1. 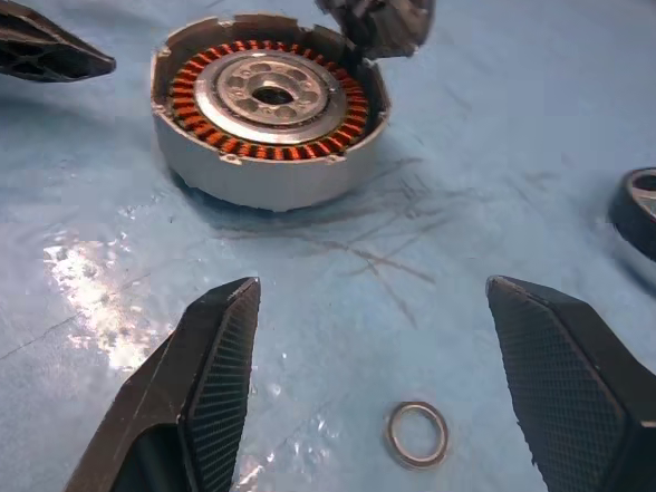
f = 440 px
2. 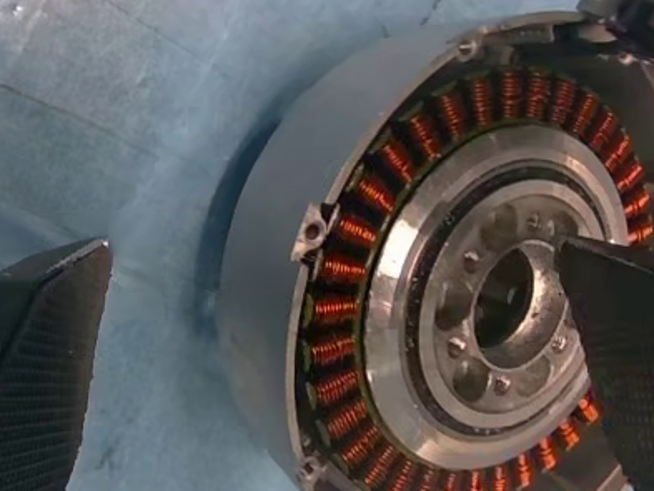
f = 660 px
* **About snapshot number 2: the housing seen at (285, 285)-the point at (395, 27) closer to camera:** the housing seen at (285, 285)
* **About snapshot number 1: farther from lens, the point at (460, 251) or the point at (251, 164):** the point at (460, 251)
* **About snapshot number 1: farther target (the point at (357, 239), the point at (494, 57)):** the point at (494, 57)
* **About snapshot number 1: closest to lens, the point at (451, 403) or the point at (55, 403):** the point at (55, 403)
